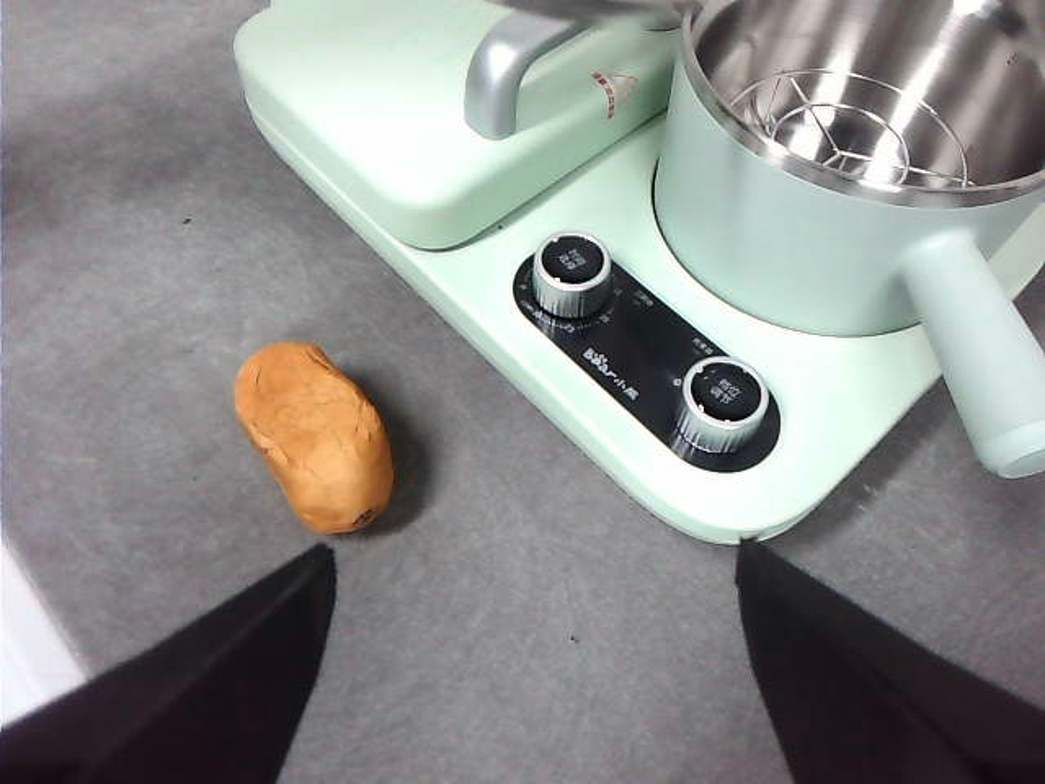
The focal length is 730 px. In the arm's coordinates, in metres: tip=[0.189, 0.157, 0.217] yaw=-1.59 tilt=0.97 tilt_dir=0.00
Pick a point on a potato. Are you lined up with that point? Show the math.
Potato: at (311, 420)
Where the gripper would land if lowered vertically: (547, 753)
Error right in the image ≈ -0.097 m
Error up in the image ≈ 0.117 m
Image right, in the arm's axes = (cos(yaw), sin(yaw)) = (cos(-1.59), sin(-1.59)) = (-0.019, -1.000)
Image up, in the arm's axes = (-sin(yaw), cos(yaw)) = (1.000, -0.019)
Move = error right · image right + error up · image up = -0.097 · (-0.019, -1.000) + 0.117 · (1.000, -0.019) = (0.119, 0.095) m
New position = tip + move = (0.189, 0.157) + (0.119, 0.095) = (0.308, 0.252) m
Length of the move = √(0.119² + 0.095²) = 0.152 m
Lined up (within 0.02 m)? 0.152 ≥ 0.02, so no
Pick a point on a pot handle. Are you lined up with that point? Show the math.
Pot handle: at (991, 360)
Where the gripper would land if lowered vertically: (547, 753)
Error right in the image ≈ 0.144 m
Error up in the image ≈ 0.099 m
Image right, in the arm's axes = (cos(yaw), sin(yaw)) = (cos(-1.59), sin(-1.59)) = (-0.019, -1.000)
Image up, in the arm's axes = (-sin(yaw), cos(yaw)) = (1.000, -0.019)
Move = error right · image right + error up · image up = 0.144 · (-0.019, -1.000) + 0.099 · (1.000, -0.019) = (0.096, -0.146) m
New position = tip + move = (0.189, 0.157) + (0.096, -0.146) = (0.285, 0.011) m
Length of the move = √(0.096² + (-0.146)²) = 0.175 m
Lined up (within 0.02 m)? 0.175 ≥ 0.02, so no
